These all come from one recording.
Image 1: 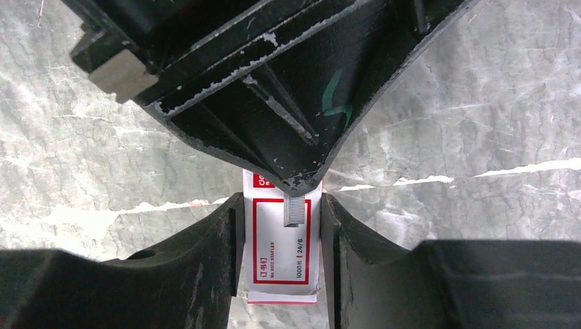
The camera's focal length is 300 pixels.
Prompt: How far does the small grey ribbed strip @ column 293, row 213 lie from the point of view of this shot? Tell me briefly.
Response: About 13.8 cm.

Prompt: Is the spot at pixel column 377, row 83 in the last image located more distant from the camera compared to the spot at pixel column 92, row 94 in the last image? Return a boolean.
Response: False

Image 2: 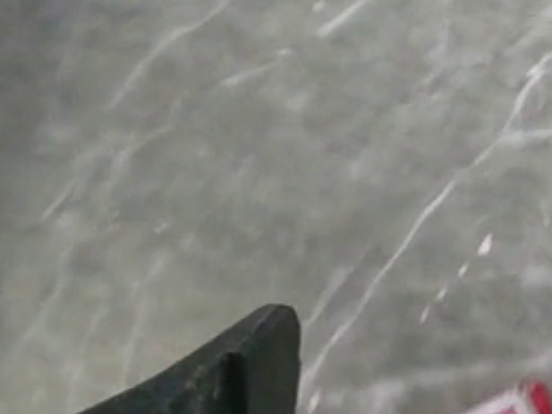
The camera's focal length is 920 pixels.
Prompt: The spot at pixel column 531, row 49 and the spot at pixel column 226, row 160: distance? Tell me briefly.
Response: Around 12.5 cm.

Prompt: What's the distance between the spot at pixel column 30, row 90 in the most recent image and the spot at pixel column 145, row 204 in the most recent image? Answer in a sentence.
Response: I get 8.7 cm.

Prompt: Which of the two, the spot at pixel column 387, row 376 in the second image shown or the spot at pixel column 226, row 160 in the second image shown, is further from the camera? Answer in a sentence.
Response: The spot at pixel column 226, row 160 in the second image shown is further away.

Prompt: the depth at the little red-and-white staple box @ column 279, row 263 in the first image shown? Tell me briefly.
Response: Approximately 14.2 cm.

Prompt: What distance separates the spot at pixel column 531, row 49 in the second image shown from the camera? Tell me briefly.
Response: About 28.4 cm from the camera.

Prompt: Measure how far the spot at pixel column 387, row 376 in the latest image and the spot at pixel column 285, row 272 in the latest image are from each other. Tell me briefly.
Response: Just about 5.5 cm.

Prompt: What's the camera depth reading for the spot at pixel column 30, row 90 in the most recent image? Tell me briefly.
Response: Somewhere near 42.6 cm.

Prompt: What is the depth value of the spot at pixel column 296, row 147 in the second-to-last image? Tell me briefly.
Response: Roughly 9.7 cm.

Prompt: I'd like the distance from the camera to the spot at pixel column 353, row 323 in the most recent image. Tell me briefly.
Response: Close to 31.3 cm.

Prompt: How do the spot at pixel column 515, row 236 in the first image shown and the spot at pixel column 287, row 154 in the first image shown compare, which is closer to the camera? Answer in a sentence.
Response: That would be the spot at pixel column 287, row 154 in the first image shown.

